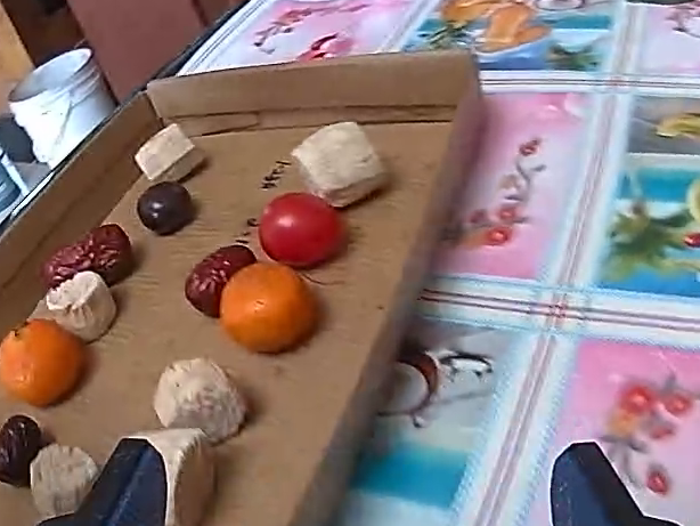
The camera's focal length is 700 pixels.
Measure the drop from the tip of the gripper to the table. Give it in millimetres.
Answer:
73 mm.
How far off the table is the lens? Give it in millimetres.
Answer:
183 mm.
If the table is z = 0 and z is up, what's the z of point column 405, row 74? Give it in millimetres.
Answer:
30 mm.
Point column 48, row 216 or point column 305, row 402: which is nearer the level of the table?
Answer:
Point column 305, row 402.
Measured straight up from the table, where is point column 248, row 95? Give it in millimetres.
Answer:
23 mm.
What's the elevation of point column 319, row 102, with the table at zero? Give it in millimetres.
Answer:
16 mm.
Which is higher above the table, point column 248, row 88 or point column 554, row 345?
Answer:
Point column 248, row 88.
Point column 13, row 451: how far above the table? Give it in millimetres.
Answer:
19 mm.
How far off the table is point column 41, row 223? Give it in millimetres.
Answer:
26 mm.
